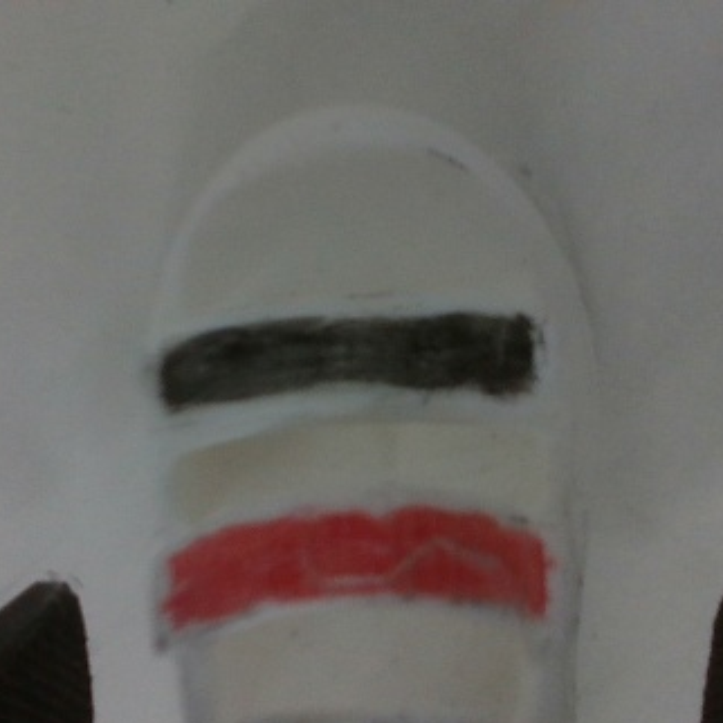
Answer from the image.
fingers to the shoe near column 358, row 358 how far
That's about 1.5 in.

